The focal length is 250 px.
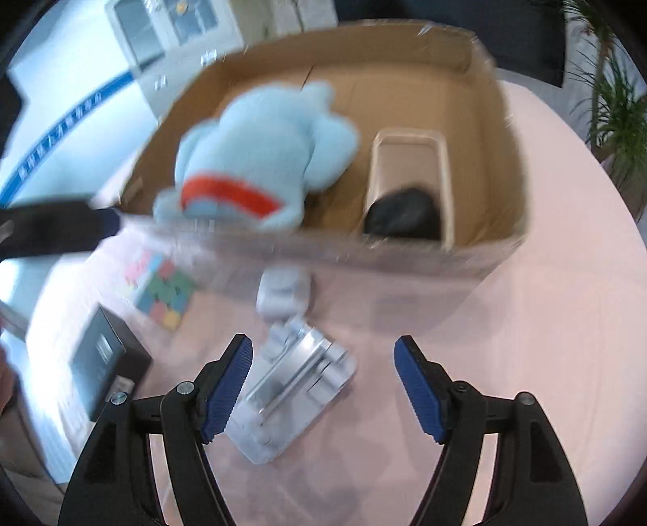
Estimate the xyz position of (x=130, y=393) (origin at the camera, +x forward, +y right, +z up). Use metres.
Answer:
(0.169, -0.187, -0.122)

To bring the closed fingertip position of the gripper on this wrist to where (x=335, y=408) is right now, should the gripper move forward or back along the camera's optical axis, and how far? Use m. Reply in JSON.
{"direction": "forward", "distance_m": 0.022}

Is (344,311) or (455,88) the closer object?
(344,311)

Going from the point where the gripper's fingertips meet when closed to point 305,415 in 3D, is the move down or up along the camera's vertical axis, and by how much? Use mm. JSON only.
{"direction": "down", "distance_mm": 59}

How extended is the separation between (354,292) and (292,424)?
0.358 feet

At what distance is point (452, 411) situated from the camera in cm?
6.4

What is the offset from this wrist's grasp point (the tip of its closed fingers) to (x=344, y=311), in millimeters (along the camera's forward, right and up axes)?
(59, 17, 4)

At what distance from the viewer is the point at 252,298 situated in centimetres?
21.1

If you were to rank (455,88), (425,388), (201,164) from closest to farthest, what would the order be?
(425,388), (201,164), (455,88)

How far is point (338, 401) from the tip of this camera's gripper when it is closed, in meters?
0.060

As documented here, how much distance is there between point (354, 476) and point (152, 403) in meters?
0.133

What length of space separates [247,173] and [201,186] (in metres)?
0.040

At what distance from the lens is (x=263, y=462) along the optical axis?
13.0 centimetres

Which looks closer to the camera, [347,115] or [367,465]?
[367,465]

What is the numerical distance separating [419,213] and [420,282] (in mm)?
63

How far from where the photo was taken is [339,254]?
183mm

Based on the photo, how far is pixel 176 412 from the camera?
59 millimetres

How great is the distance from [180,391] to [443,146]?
281 millimetres

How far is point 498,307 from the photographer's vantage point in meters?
0.161

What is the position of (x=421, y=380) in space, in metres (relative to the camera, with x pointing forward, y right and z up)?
(0.079, 0.037, -0.041)

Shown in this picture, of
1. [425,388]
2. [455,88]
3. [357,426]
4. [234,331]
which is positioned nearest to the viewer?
[425,388]

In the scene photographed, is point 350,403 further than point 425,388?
Yes

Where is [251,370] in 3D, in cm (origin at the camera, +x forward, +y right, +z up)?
(16.5, -5.0, -7.3)

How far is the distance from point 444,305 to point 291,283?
11.9 cm

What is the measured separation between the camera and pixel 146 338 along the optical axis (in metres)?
0.209

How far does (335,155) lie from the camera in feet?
0.593

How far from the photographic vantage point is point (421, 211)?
0.148 m
